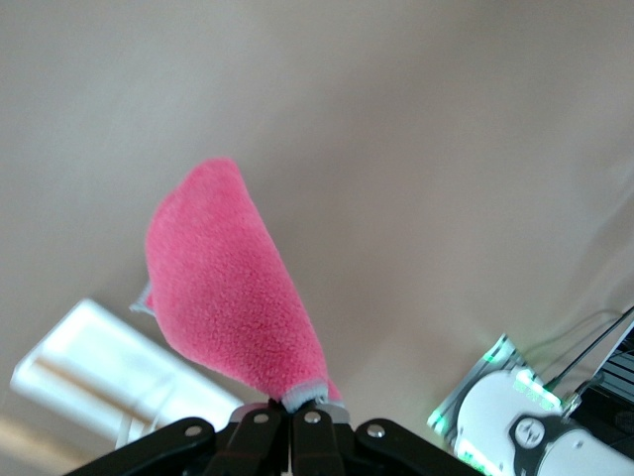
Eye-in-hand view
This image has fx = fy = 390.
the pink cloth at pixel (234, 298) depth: 0.15 metres
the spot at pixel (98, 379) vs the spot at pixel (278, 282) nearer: The spot at pixel (278, 282)
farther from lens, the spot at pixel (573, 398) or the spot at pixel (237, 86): The spot at pixel (573, 398)
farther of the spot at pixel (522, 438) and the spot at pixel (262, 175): The spot at pixel (522, 438)
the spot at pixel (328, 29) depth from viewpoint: 0.45 metres
